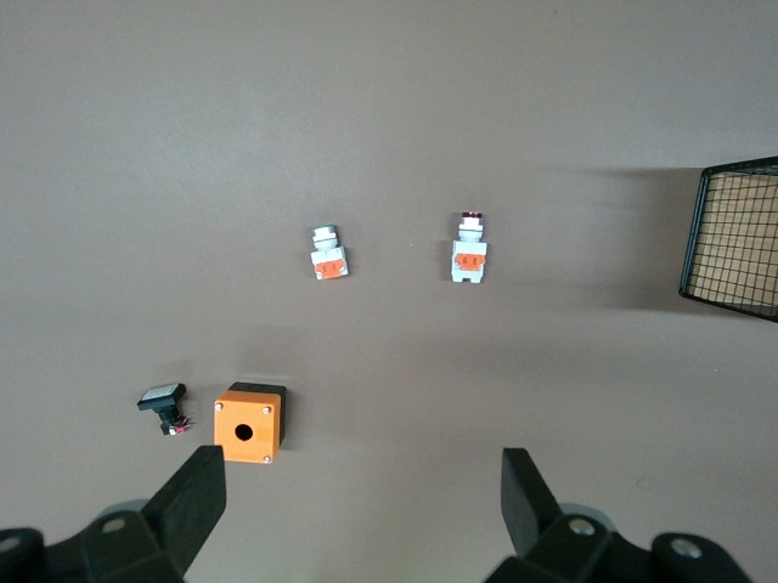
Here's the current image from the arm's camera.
Is the orange box at (249, 413) left or right of the gripper, and by how much in centimetres?
Answer:
left: 16.3 cm
How far must the jaws travel forward to reach the level of the orange box at (249, 413) in centimetres?
Answer:
39.5 cm
